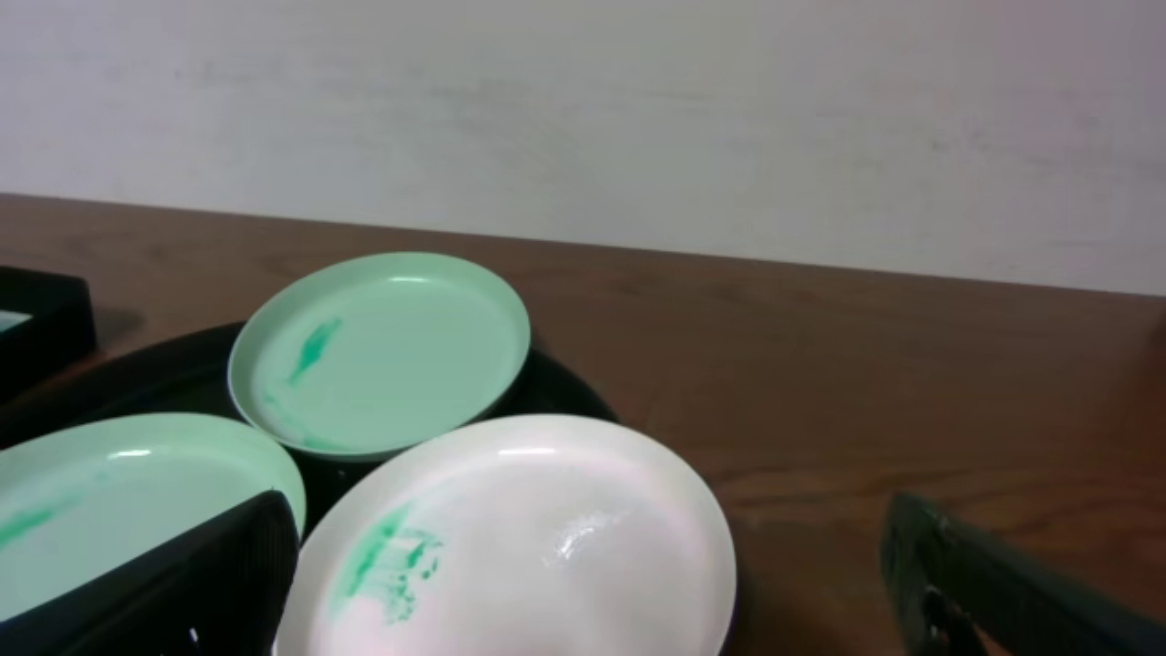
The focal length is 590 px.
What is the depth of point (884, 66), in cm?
50.5
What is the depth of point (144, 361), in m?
0.37
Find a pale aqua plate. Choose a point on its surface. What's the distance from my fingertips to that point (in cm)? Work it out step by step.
Where the fingertips would meet: pixel (576, 542), depth ~ 9.5 cm
Pale aqua plate: pixel (378, 354), depth ~ 39.1 cm
Ahead = object depth - fingertip depth = 39.1 - 9.5 = 29.6 cm
Right of the fingertips ~ -13.2 cm
Down from the fingertips ~ -1.6 cm
Distance = sqrt(ahead**2 + right**2 + down**2) = sqrt(29.6**2 + (-13.2)**2 + (-1.6)**2) = 32.4 cm
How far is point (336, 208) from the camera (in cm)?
61.2
